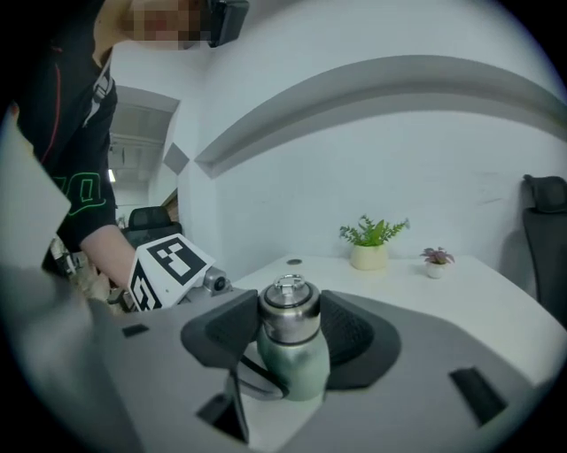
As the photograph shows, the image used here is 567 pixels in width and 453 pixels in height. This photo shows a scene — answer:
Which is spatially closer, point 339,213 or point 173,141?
point 339,213

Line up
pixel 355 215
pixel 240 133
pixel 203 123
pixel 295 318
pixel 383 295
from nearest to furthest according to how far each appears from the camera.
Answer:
1. pixel 295 318
2. pixel 383 295
3. pixel 355 215
4. pixel 240 133
5. pixel 203 123

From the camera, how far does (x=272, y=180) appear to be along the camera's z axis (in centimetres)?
68.4

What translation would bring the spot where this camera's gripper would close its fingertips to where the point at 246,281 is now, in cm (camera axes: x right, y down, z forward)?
(-12.7, 13.5, 30.9)

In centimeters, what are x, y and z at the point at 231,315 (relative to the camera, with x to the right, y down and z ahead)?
(-3.3, 5.4, 6.8)

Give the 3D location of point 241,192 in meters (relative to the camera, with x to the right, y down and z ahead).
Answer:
(-0.295, -0.216, 0.825)

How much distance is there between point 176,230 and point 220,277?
1139 mm

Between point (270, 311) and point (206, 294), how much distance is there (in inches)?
3.24

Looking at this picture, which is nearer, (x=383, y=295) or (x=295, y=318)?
(x=295, y=318)

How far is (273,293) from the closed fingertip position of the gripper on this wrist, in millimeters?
7

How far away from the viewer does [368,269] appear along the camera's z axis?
383 millimetres

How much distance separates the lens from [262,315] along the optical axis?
0.095 metres

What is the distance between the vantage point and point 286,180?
63.9cm

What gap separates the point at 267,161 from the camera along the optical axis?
2.256 feet

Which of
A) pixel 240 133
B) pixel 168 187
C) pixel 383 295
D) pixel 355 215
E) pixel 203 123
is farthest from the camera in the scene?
pixel 168 187

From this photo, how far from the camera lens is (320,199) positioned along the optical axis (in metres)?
0.563

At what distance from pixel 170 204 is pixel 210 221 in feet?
5.138

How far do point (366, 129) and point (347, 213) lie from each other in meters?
0.354

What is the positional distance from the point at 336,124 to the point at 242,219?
747 millimetres

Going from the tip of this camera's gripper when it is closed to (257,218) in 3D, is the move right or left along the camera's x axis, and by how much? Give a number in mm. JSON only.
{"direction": "left", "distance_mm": 168}

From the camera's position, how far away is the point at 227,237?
976 millimetres

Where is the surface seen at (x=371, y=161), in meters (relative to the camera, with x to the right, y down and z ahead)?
(0.324, -0.246, 0.431)

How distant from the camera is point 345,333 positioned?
65 mm

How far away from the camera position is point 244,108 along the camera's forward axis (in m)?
0.527

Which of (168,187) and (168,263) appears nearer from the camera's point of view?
(168,263)

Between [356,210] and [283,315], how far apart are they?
0.504 metres

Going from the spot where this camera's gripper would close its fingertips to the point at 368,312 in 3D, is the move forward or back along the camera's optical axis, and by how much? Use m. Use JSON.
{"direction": "back", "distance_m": 0.050}
